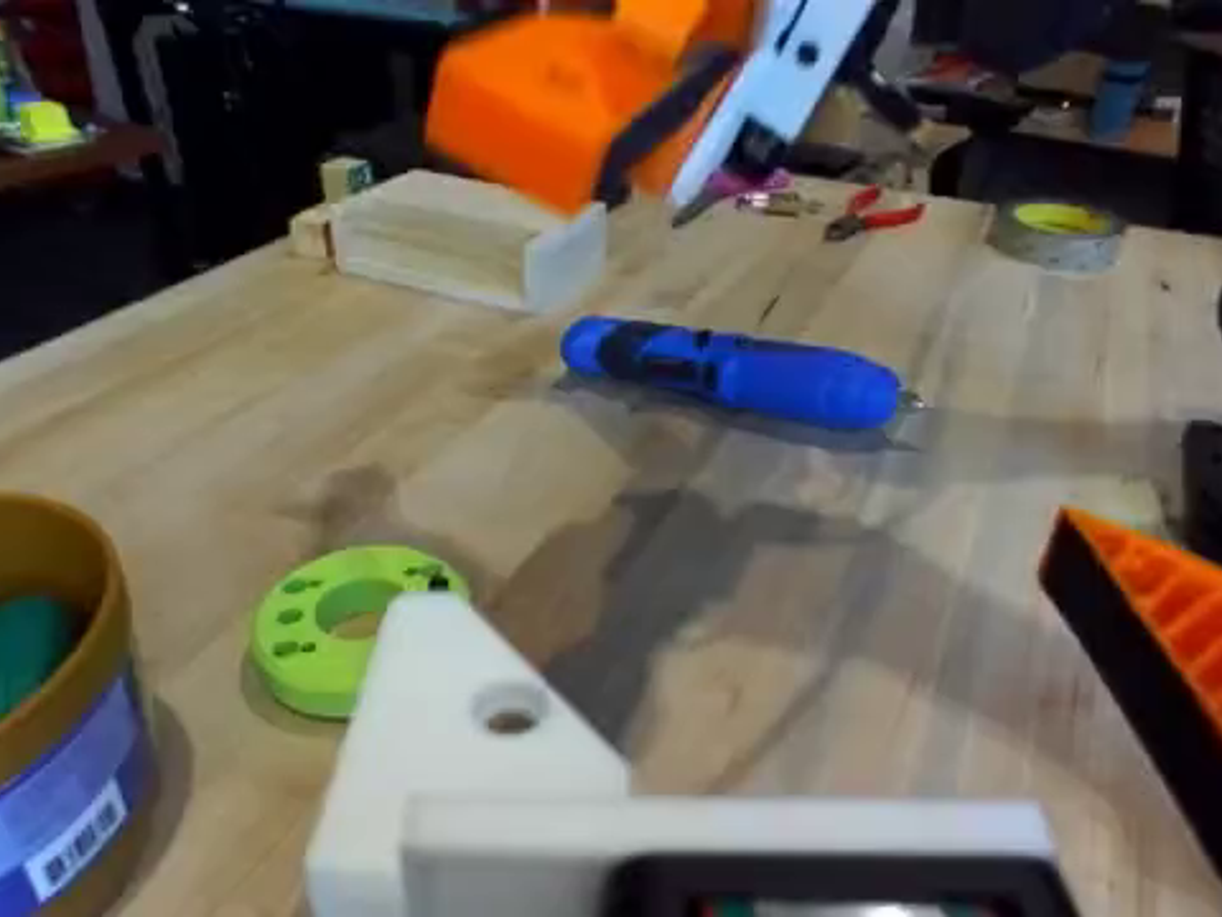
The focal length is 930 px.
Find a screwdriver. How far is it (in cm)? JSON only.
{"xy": [803, 383], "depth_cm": 52.5}
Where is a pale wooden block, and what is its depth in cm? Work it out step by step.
Location: (441, 233)
Opposite edges: (338, 215), (603, 266)
Size in pixels = sqrt((603 - 338)^2 + (266 - 215)^2) = 270 px
True size ≈ 21.0 cm
Depth = focal length * true size / size in pixels = 930 * 21.0 / 270 = 72.3 cm
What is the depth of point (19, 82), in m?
1.473
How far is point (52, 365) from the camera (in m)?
0.601
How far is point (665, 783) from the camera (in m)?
0.339
